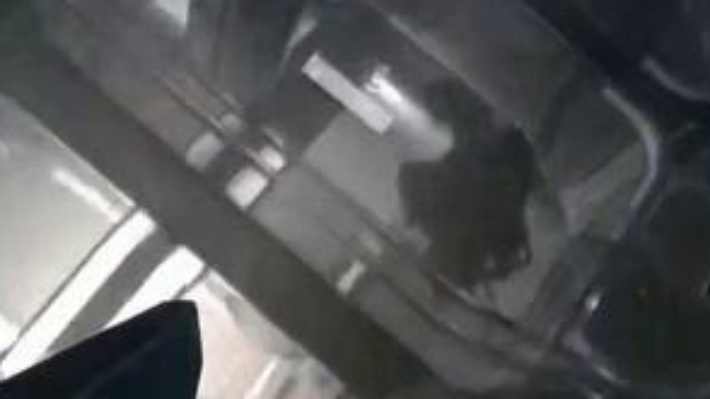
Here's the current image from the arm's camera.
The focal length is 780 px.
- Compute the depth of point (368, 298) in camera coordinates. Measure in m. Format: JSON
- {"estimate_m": 0.273}
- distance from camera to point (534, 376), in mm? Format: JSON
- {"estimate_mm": 279}
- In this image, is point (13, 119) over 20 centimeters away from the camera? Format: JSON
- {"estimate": true}
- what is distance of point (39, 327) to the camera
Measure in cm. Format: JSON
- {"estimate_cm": 24.6}
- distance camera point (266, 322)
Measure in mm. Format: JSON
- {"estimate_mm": 262}
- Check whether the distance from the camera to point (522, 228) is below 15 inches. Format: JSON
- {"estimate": true}
